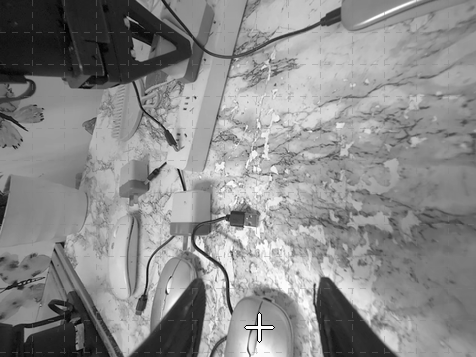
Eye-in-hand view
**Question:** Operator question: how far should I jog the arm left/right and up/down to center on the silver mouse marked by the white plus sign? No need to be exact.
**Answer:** 0 centimetres right and 7 centimetres down, then it's aligned.

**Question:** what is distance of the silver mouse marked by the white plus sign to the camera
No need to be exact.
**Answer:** The silver mouse marked by the white plus sign sits about 15 centimetres away.

